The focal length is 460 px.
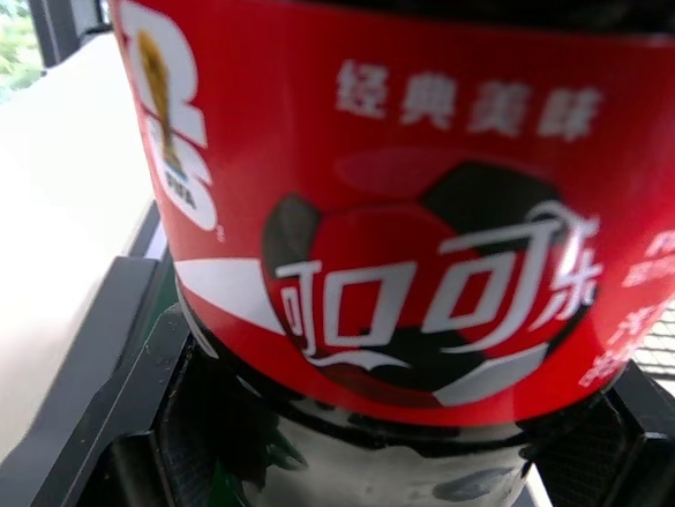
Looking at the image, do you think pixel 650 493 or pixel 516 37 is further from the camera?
pixel 650 493

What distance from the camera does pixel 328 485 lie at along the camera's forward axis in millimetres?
61

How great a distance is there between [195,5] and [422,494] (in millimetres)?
62

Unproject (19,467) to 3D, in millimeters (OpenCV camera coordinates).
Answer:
(-59, 40, 82)

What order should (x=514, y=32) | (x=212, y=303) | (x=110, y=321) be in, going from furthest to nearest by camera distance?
(x=110, y=321) → (x=212, y=303) → (x=514, y=32)

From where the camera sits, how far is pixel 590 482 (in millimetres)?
65

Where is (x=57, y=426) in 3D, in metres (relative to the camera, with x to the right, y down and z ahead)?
(-0.058, 0.036, 0.090)

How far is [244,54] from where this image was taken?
38 millimetres

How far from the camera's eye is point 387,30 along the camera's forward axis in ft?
0.112

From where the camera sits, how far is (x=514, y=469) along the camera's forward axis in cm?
6.3

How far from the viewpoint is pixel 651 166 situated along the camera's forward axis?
41 millimetres

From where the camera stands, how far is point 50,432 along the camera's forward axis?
8.9 cm

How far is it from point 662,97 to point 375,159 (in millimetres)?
23

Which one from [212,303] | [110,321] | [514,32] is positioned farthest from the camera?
[110,321]

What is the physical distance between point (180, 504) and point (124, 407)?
0.017m

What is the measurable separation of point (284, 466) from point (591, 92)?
0.056 meters

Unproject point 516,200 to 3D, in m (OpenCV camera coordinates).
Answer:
(0.016, -0.005, 0.041)

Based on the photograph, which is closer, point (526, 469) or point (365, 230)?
point (365, 230)

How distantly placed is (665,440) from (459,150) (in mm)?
48

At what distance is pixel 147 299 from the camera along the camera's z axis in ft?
0.432

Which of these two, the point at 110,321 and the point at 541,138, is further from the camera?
the point at 110,321

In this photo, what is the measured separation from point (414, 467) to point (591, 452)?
2.8 cm

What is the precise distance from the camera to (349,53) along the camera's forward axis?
3.5 centimetres
